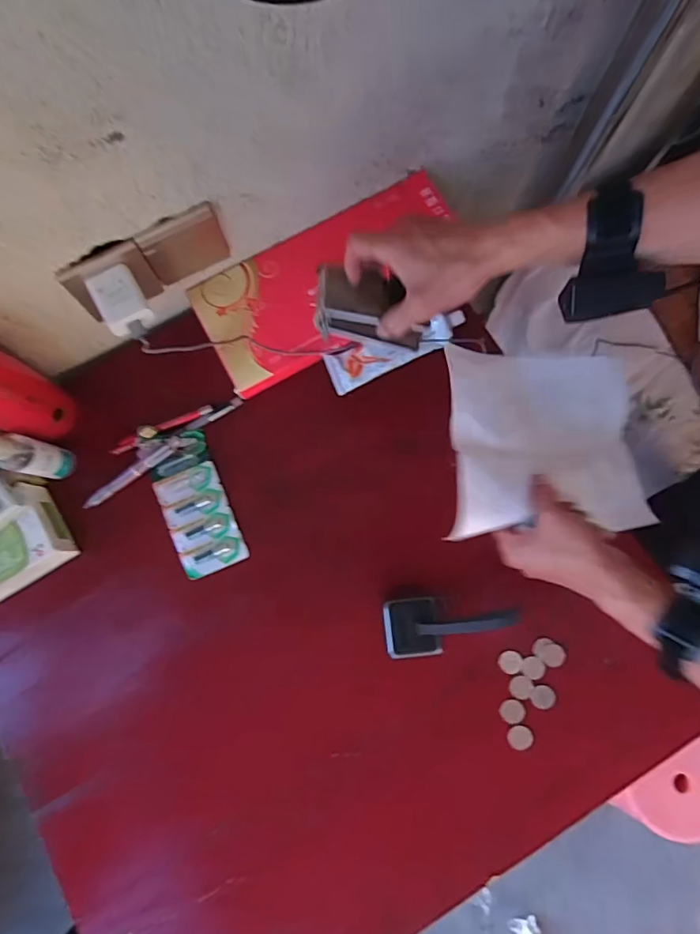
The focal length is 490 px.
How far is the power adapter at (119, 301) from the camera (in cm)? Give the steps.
Opposite edges: (103, 271), (137, 337)
Actual size across the view ≈ 7.7 cm
Size in the image = √((137 - 103)² + (337 - 271)²) = 74 px
Distance from the camera = focal length × actual size / size in the image = 490 × 7.7 / 74 = 51.0 cm
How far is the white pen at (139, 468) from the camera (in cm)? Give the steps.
Opposite edges: (84, 507), (180, 440)
Actual size across the view ≈ 14.1 cm
Size in the image = √((180 - 84)² + (507 - 440)²) = 117 px
Distance from the camera = focal length × actual size / size in the image = 490 × 14.1 / 117 = 59.1 cm
